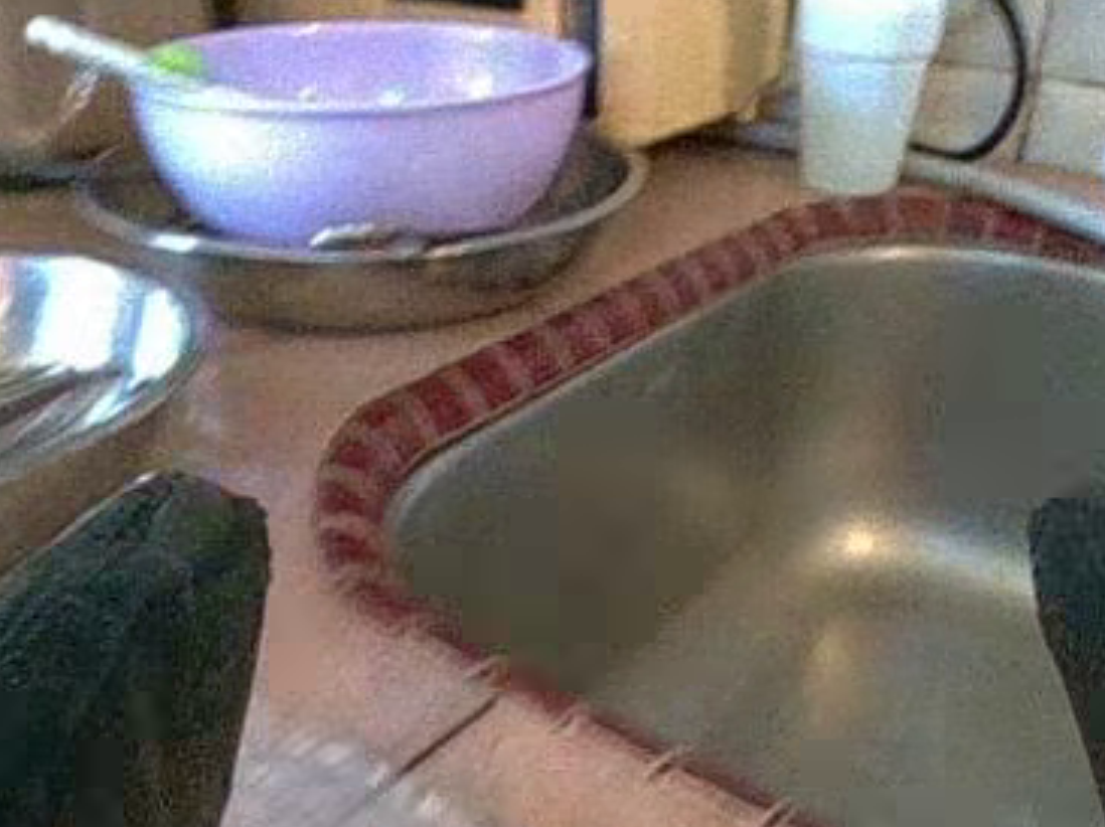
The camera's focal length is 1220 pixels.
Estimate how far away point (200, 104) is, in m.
0.332
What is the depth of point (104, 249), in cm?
41.1
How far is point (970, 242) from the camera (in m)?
0.452
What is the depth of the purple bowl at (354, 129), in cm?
35.6
